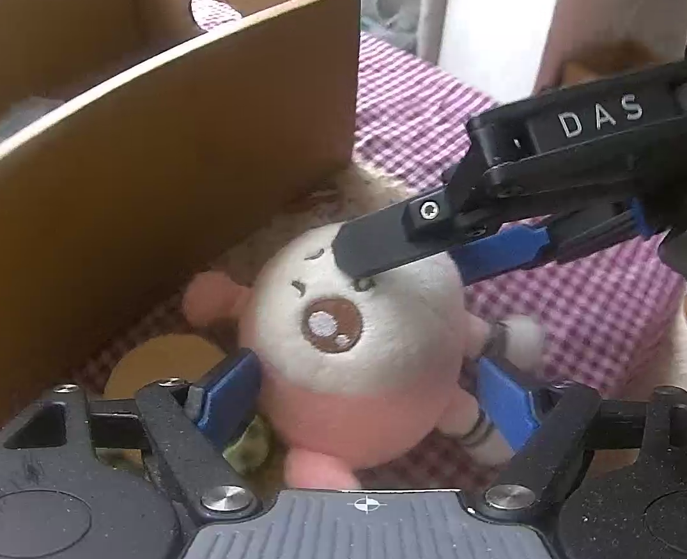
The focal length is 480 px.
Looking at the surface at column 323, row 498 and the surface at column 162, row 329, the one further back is the surface at column 162, row 329.
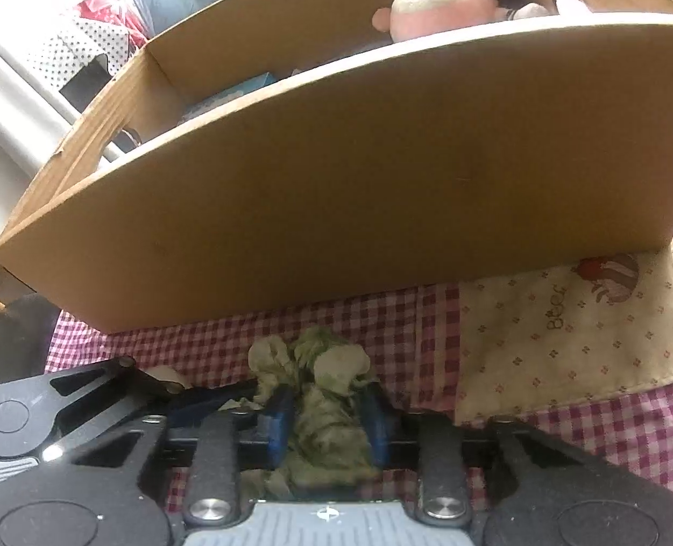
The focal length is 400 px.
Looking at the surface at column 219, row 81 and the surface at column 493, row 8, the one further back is the surface at column 219, row 81.
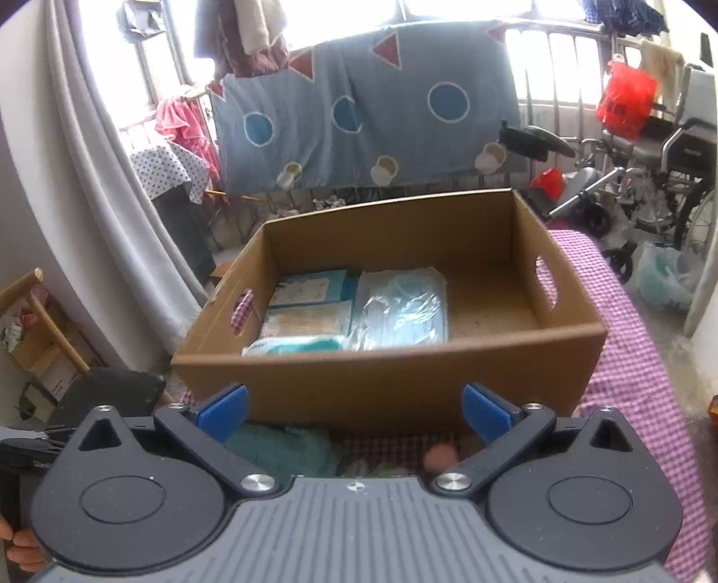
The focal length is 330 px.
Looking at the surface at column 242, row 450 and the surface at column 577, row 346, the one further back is the surface at column 242, row 450.
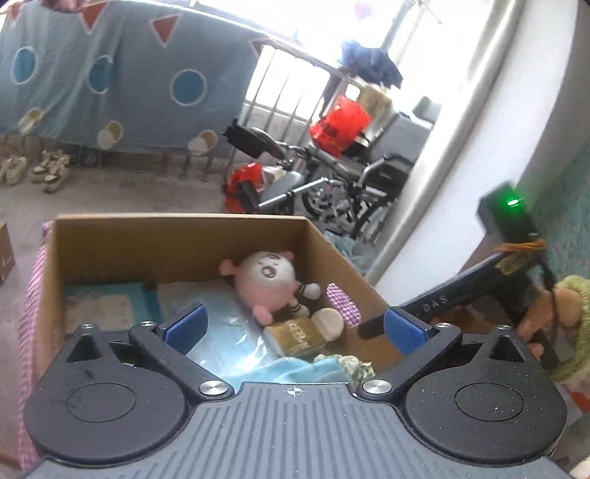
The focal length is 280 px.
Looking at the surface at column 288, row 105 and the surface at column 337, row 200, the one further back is the surface at column 288, row 105.
